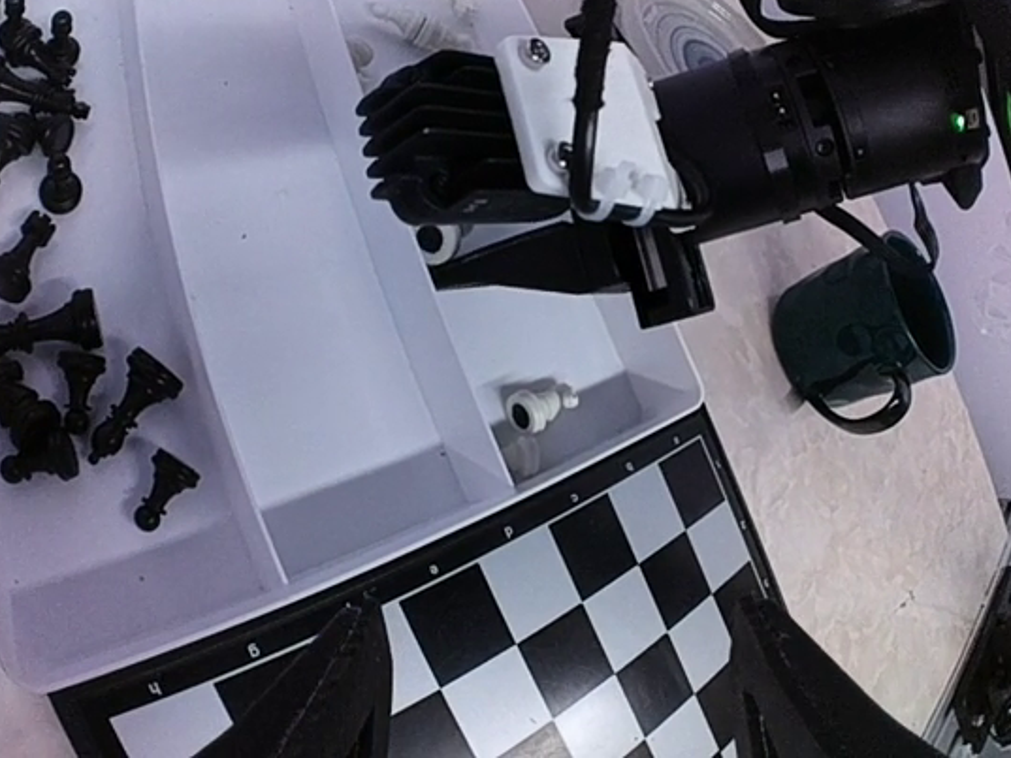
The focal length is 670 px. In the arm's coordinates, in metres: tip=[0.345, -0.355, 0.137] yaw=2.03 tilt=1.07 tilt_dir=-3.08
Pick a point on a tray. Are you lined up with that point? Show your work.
Tray: at (322, 343)
Where the gripper would land if lowered vertically: (328, 625)
Gap right in the image ≈ -0.011 m
Gap up in the image ≈ 0.095 m
Image right, in the arm's axes = (cos(yaw), sin(yaw)) = (cos(2.03), sin(2.03)) = (-0.443, 0.896)
Image up, in the arm's axes = (-sin(yaw), cos(yaw)) = (-0.896, -0.443)
Move = gap right × image right + gap up × image up = -0.011 × (-0.443, 0.896) + 0.095 × (-0.896, -0.443) = (-0.080, -0.052) m
Goal = tip + move = (0.345, -0.355) + (-0.080, -0.052) = (0.265, -0.407) m
Length of the move = √((-0.080)² + (-0.052)²) = 0.095 m
Lined up (within 0.02 m)? 0.095 ≥ 0.02, so no
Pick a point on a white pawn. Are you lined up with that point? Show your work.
White pawn: at (541, 403)
Where the gripper would land if lowered vertically: (328, 625)
Gap right in the image ≈ 0.072 m
Gap up in the image ≈ 0.086 m
Image right, in the arm's axes = (cos(yaw), sin(yaw)) = (cos(2.03), sin(2.03)) = (-0.443, 0.896)
Image up, in the arm's axes = (-sin(yaw), cos(yaw)) = (-0.896, -0.443)
Move = gap right × image right + gap up × image up = 0.072 × (-0.443, 0.896) + 0.086 × (-0.896, -0.443) = (-0.109, 0.026) m
Goal = tip + move = (0.345, -0.355) + (-0.109, 0.026) = (0.236, -0.329) m
Length of the move = √((-0.109)² + 0.026²) = 0.112 m
Lined up (within 0.02 m)? 0.112 ≥ 0.02, so no
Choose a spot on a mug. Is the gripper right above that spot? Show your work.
Mug: at (866, 335)
Where the gripper would land if lowered vertically: (328, 625)
Gap right in the image ≈ 0.251 m
Gap up in the image ≈ 0.140 m
Image right, in the arm's axes = (cos(yaw), sin(yaw)) = (cos(2.03), sin(2.03)) = (-0.443, 0.896)
Image up, in the arm's axes = (-sin(yaw), cos(yaw)) = (-0.896, -0.443)
Move = gap right × image right + gap up × image up = 0.251 × (-0.443, 0.896) + 0.140 × (-0.896, -0.443) = (-0.237, 0.163) m
Goal = tip + move = (0.345, -0.355) + (-0.237, 0.163) = (0.108, -0.192) m
Length of the move = √((-0.237)² + 0.163²) = 0.288 m
Lined up (within 0.02 m)? 0.288 ≥ 0.02, so no
